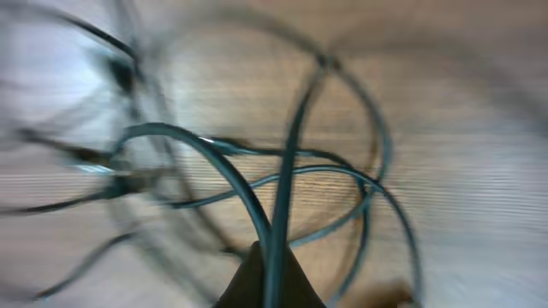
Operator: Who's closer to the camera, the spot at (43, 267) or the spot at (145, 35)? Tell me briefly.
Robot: The spot at (145, 35) is in front.
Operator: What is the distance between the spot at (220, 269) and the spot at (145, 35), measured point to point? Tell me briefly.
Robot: The distance is about 14.4 cm.
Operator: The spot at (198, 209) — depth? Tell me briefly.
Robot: Estimated at 16.6 cm.
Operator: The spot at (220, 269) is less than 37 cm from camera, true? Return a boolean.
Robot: true
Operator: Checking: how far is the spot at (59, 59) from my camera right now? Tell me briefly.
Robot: It's roughly 16.6 cm from the lens.
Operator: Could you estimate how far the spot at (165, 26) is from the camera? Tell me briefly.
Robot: 15.5 cm, roughly.
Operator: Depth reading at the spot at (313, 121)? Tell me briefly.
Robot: Roughly 15.1 cm.
